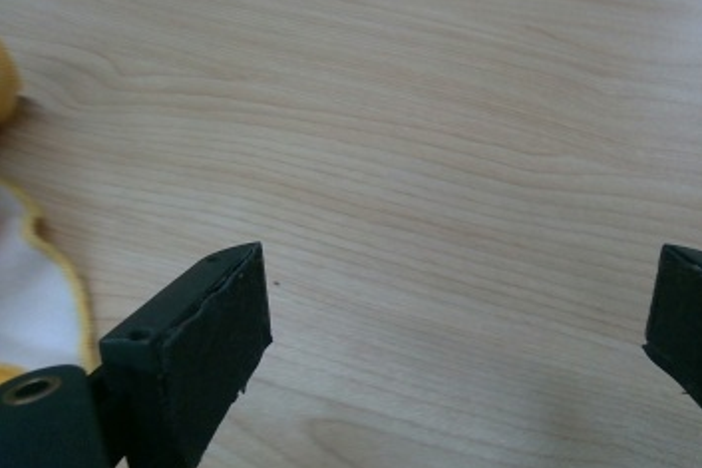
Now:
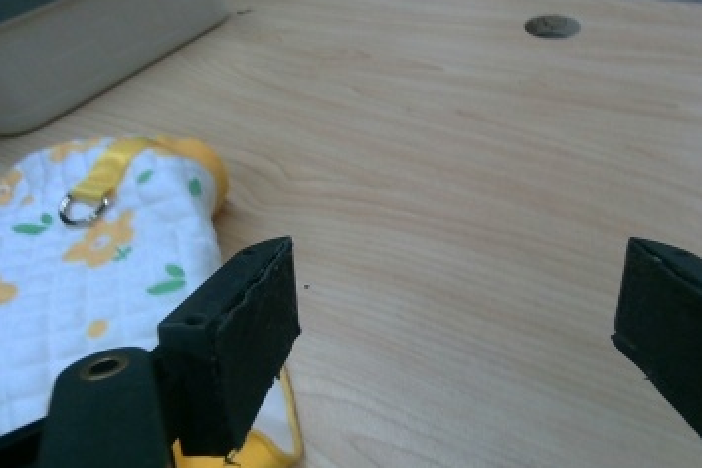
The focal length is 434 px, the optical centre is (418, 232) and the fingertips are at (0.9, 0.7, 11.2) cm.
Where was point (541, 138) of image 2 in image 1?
[432, 21]
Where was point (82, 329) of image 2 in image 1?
out of view
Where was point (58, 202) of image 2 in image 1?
out of view
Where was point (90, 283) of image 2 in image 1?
out of view
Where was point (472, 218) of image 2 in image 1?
[343, 106]
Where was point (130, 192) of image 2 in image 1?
out of view
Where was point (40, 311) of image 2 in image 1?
out of view
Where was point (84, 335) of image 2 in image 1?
out of view
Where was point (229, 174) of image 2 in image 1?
[33, 73]
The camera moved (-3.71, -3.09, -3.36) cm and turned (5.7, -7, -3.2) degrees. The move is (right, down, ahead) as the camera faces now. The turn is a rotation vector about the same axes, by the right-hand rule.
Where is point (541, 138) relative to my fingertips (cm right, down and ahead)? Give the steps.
In image 1: (432, 21)
Lens distortion: small
Without the rotation = (432, 21) rotated by (-5.7, 7, 3.2) degrees = (494, 72)
Parallax in y = 72 - 138 = -66 px
Pixels from centre = 72 - 232 = -160 px
Depth = (focal length * move down - pixels from centre * move ahead) / parallax = (434 * (-3.09) - (-160) * (-3.36)) / (-66) = (-1341.06 - 537.6) / (-66) = -1878.66 / (-66) = 28.5 cm
Right of the camera = (x - centre x) * depth / focal length = (541 - 418) * 28.5 / 434 = 8.1 cm
Down from the camera = (y - centre y) * depth / focal length = (138 - 232) * 28.5 / 434 = -6.2 cm
Offset = (right, down, depth) - fingertips = (8.1, -6.2, 28.5) - (0.9, 0.7, 11.2) = (7.2, -6.9, 17.3) cm
Is that point where the fingertips would close? no
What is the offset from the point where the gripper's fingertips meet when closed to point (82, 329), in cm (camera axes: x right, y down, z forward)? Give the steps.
In image 1: out of view, so can't triangulate
Estimated depth: about 15.5 cm
Right of the camera: about -12.2 cm
Down from the camera: about 3.5 cm
Offset = (right, down, depth) - fingertips = (-12.2, 3.5, 15.5) - (0.9, 0.7, 11.2) = (-13.1, 2.8, 4.3) cm
Is that point where the fingertips would close? no
